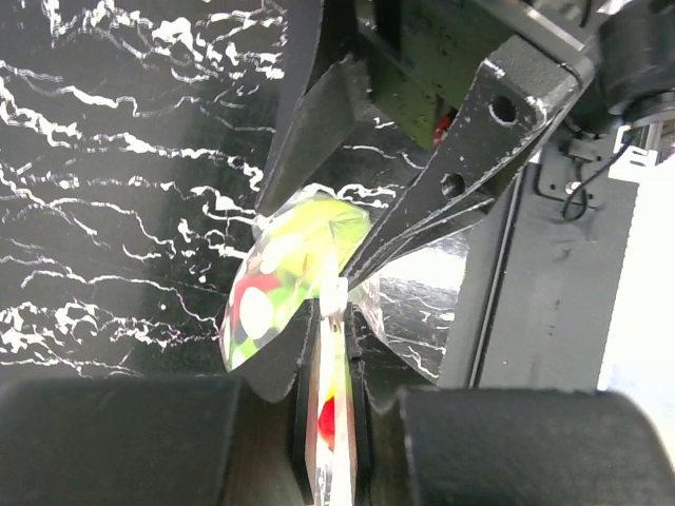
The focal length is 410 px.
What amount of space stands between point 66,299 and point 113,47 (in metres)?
0.264

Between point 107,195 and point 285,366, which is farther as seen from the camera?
point 107,195

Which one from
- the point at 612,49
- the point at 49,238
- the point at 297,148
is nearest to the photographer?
the point at 297,148

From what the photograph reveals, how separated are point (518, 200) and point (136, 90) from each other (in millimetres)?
411

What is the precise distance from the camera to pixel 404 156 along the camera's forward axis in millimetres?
424

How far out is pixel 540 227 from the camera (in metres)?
0.422

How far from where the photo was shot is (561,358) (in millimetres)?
417

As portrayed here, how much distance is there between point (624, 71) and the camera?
309 millimetres

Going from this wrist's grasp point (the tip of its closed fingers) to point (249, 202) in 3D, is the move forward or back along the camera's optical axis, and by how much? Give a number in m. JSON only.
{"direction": "forward", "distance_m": 0.270}

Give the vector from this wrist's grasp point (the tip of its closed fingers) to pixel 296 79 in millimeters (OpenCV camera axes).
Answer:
(-14, -86, 5)

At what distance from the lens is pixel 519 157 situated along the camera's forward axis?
0.407ft

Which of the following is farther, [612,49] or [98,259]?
[98,259]

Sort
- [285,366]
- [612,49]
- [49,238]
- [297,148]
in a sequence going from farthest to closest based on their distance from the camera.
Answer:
[49,238] > [612,49] > [297,148] > [285,366]

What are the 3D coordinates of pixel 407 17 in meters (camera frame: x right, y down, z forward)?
(0.022, -0.077, 0.131)

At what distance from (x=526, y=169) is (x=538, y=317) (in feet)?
0.504

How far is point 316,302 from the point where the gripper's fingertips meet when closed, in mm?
10

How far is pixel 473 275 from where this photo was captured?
426 millimetres

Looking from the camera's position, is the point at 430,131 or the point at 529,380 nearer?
the point at 430,131

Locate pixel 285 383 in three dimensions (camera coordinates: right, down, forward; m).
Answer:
(-0.010, 0.023, 0.076)

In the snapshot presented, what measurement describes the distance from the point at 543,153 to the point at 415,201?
0.340m

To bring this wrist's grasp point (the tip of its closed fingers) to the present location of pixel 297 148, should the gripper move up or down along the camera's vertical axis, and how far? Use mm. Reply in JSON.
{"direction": "up", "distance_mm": 66}

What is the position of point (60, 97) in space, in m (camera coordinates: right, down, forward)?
(-0.288, -0.165, 0.420)

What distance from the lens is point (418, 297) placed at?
16.51 inches

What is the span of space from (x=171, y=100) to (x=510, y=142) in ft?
1.323

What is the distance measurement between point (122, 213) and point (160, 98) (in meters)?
0.125

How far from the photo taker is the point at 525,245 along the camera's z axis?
0.422m

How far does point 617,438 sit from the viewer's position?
0.032m
